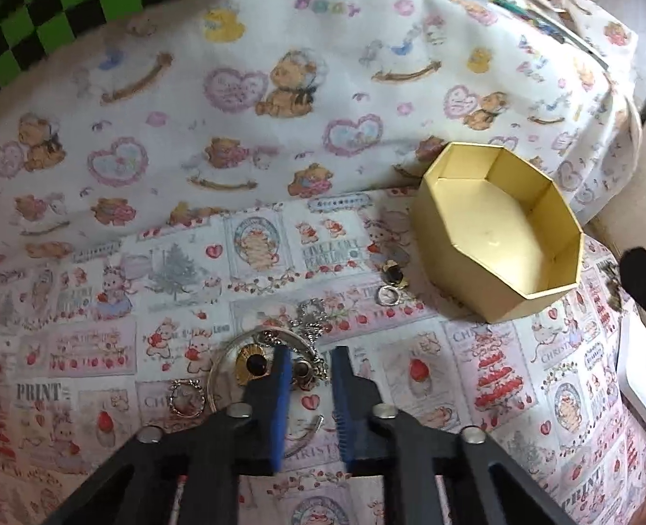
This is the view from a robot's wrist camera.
In three-dimensional space, how far apart are the spot at 337,470 and the spot at 197,258? Give it in m. Format: JSON Answer: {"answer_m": 0.142}
In three-dimensional space, how far apart are the spot at 208,41 and the spot at 399,211? Give it in m. Format: JSON Answer: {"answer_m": 0.157}
In three-dimensional space, how far apart are the spot at 170,165 and the spot at 120,188? Give it in m. Format: JSON Answer: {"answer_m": 0.035}
Please tell me the depth of the spot at 197,258 as seen from the camera. Give it in m. Format: JSON Answer: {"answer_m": 0.167}
